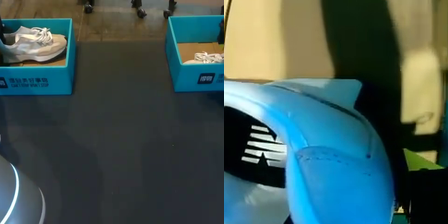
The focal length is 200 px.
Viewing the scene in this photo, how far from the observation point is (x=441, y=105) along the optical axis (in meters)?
0.14

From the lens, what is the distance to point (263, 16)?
0.15 m

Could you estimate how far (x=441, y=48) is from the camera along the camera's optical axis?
0.436 ft

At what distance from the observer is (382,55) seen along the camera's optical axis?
0.14m

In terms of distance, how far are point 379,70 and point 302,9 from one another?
0.270 feet

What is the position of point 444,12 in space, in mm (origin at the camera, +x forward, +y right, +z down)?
(126, 87, -81)

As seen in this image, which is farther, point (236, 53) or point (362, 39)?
point (236, 53)

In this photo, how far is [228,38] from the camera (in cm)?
16.3

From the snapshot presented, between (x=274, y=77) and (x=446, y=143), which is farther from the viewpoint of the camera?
(x=274, y=77)

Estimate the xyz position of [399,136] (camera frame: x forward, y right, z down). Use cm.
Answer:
(15.2, 5.1, 2.1)

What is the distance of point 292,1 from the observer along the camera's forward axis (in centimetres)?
14.6

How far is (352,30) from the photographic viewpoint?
143 mm

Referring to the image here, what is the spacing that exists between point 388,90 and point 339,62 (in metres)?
0.04

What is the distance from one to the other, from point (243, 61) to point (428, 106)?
16.7cm

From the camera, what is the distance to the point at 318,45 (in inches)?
5.88

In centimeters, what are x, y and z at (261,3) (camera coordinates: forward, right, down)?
(15.1, -7.5, -9.4)

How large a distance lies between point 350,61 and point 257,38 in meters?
0.09

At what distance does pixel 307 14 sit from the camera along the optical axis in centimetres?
14.6

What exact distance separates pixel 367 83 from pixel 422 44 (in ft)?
0.18

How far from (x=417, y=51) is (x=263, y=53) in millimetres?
130
